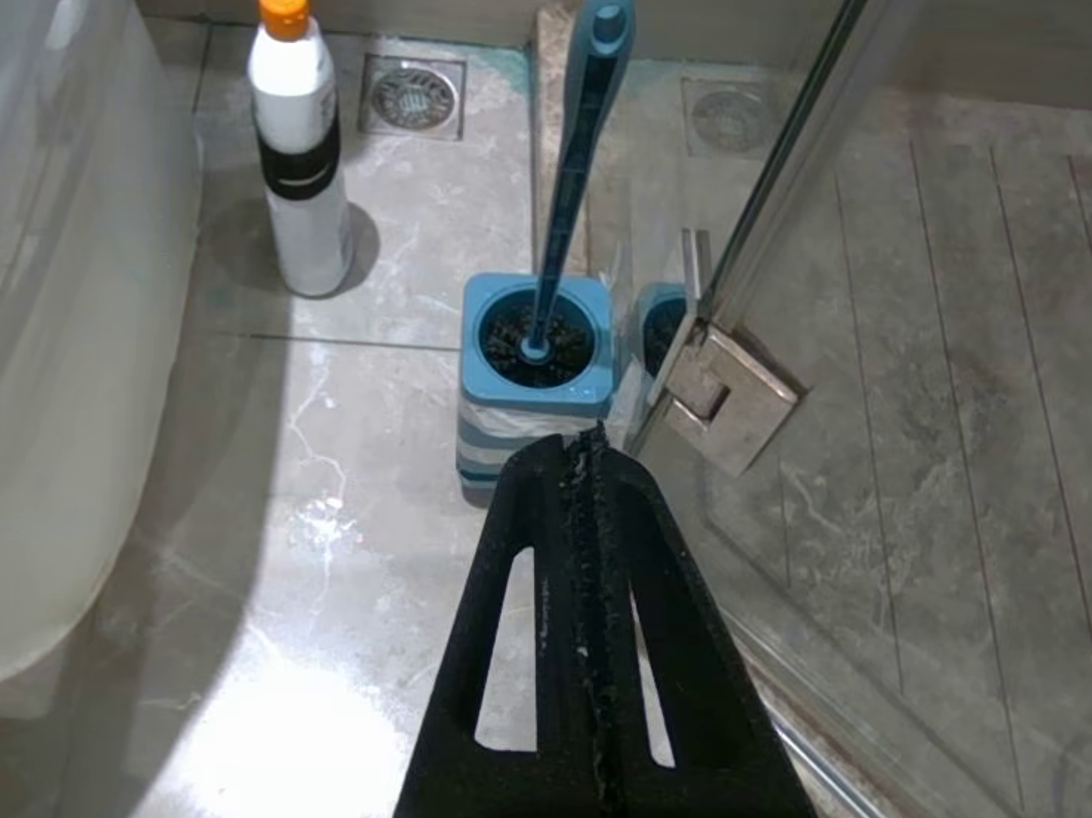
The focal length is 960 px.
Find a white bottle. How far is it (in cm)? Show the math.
Position in the image: (293, 74)
Endpoints: (259, 144), (338, 132)
Apparent span = √((338 − 259)² + (144 − 132)²) = 80 px
Physical span ≈ 5.7 cm
Distance from the camera = focal length × physical span / apparent span = 960 × 5.7 / 80 = 68.4 cm
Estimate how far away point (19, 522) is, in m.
0.597
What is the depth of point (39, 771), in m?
0.679
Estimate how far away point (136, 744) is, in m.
0.688
